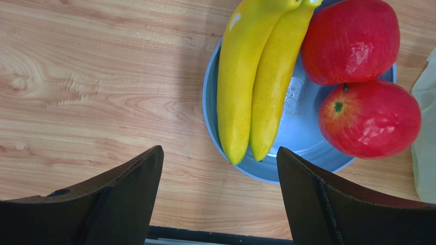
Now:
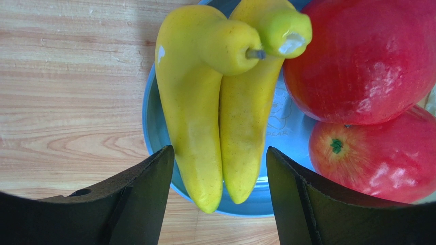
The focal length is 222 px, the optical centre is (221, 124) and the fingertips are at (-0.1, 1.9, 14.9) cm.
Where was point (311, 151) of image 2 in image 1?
[320, 118]
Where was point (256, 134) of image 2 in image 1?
[279, 96]
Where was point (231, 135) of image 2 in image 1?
[261, 95]
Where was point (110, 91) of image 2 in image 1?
[180, 65]
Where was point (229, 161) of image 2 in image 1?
[256, 118]
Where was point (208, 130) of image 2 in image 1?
[247, 86]
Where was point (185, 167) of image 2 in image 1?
[226, 114]
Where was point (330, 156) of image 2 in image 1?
[334, 115]
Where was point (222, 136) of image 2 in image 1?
[254, 97]
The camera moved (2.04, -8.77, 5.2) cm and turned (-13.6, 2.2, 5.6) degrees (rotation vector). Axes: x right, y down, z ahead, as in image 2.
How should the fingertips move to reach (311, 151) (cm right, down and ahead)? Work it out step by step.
Same point in image 1: (320, 118)
Lens distortion: small
With the camera's turn undone = (320, 118) rotated by (13.6, -2.2, -5.6) degrees = (310, 55)
Parallax in y = 55 - 151 = -96 px
Pixels from centre = 55 - 124 = -69 px
Depth = (focal length * move down - pixels from centre * move ahead) / parallax = (222 * (-8.77) - (-69) * 5.2) / (-96) = (-1946.94 - (-358.8)) / (-96) = -1588.14 / (-96) = 16.5 cm
Right of the camera = (x - centre x) * depth / focal length = (311 - 221) * 16.5 / 222 = 6.7 cm
Down from the camera = (y - centre y) * depth / focal length = (151 - 124) * 16.5 / 222 = 2.0 cm
Offset = (right, down, depth) - fingertips = (6.7, 2.0, 16.5) - (-0.1, 1.9, 14.9) = (6.8, 0.1, 1.6) cm
If I closed now, would that point be between the fingertips? no
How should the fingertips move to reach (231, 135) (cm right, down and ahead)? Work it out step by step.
Same point in image 1: (261, 95)
Lens distortion: small
With the camera's turn undone = (261, 95) rotated by (13.6, -2.2, -5.6) degrees = (249, 35)
Parallax in y = 35 - 135 = -100 px
Pixels from centre = 35 - 124 = -89 px
Depth = (focal length * move down - pixels from centre * move ahead) / parallax = (222 * (-8.77) - (-89) * 5.2) / (-100) = (-1946.94 - (-462.8)) / (-100) = -1484.14 / (-100) = 14.8 cm
Right of the camera = (x - centre x) * depth / focal length = (231 - 221) * 14.8 / 222 = 0.7 cm
Down from the camera = (y - centre y) * depth / focal length = (135 - 124) * 14.8 / 222 = 0.7 cm
Offset = (right, down, depth) - fingertips = (0.7, 0.7, 14.8) - (-0.1, 1.9, 14.9) = (0.8, -1.2, -0.1) cm
If I closed now, would that point be between the fingertips? maybe
